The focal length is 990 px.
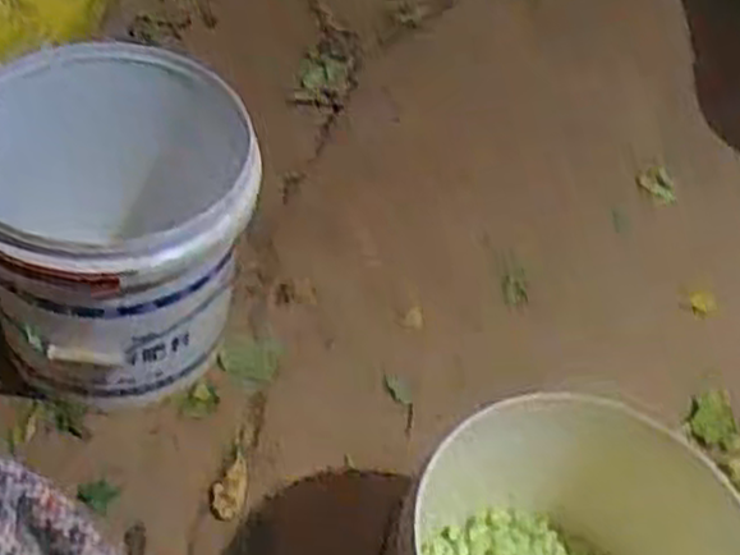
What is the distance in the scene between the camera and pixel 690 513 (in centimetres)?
77.8

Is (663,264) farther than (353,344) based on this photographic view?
Yes

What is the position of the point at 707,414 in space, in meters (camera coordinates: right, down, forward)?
(0.336, 0.137, 1.000)

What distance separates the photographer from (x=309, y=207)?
1.185 m

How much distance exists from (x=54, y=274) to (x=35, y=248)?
25 millimetres

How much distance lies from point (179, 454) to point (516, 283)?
44.6cm

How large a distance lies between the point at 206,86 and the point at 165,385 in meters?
0.275

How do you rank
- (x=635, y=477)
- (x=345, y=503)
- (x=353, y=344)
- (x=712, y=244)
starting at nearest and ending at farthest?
(x=635, y=477) < (x=345, y=503) < (x=353, y=344) < (x=712, y=244)

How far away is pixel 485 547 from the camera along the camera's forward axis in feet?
2.607

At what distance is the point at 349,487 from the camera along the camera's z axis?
0.927m

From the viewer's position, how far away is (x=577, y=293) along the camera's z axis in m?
1.285

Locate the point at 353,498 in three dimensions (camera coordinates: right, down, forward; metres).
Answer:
(-0.016, 0.204, 0.922)

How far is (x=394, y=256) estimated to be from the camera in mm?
1161

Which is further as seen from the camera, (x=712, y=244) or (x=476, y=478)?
(x=712, y=244)

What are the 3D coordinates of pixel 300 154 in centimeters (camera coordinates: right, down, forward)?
(-8.3, -14.8, 118.9)

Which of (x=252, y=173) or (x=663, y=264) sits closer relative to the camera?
(x=252, y=173)

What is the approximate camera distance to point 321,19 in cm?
135.3

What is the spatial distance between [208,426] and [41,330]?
0.189 meters

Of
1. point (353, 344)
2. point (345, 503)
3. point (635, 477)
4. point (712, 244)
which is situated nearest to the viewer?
point (635, 477)

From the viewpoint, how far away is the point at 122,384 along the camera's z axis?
88.4cm

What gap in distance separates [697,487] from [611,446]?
0.238 ft

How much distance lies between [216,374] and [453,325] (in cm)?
40.5

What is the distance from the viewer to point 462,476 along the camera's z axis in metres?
0.810
